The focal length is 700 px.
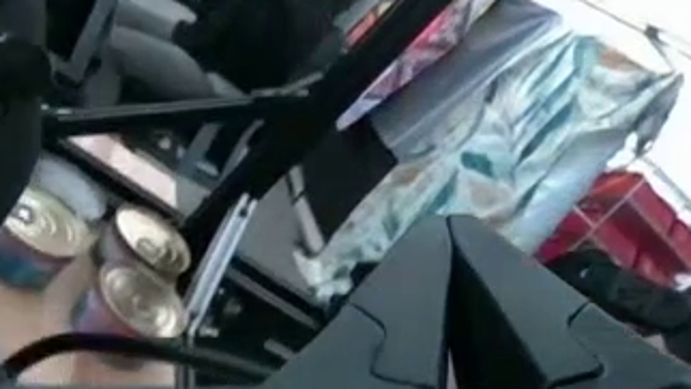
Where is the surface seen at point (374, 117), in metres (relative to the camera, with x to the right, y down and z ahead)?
(0.171, -0.450, 3.997)

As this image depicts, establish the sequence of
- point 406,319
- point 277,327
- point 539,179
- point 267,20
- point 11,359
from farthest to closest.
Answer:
point 539,179 → point 267,20 → point 277,327 → point 11,359 → point 406,319

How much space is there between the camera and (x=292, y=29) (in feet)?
6.774

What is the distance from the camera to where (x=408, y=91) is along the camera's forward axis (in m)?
3.873

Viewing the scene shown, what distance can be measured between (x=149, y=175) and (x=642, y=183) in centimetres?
387.6

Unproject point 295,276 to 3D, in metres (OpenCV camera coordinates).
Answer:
(-0.243, 0.395, 3.508)

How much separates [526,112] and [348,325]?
10.159 feet

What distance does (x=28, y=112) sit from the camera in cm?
15.3

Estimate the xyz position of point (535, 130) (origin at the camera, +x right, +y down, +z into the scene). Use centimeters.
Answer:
(81.2, -27.5, 291.5)

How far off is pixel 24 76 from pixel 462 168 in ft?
10.179

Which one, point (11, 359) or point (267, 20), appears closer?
point (11, 359)

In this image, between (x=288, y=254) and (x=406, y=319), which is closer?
(x=406, y=319)

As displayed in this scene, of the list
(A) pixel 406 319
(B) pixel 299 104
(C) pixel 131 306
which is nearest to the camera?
(A) pixel 406 319

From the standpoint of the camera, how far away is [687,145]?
410.9 cm

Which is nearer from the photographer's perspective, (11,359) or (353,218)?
(11,359)

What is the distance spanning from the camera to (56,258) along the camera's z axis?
57.3cm

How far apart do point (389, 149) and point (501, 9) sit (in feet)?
3.218

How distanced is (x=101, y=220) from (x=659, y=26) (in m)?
4.276

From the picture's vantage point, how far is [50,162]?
0.678 m

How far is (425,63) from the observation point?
153.49 inches

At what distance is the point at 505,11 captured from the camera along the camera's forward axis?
3662 millimetres

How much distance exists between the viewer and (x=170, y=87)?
2048 millimetres

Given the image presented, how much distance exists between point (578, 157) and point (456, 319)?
8.684ft
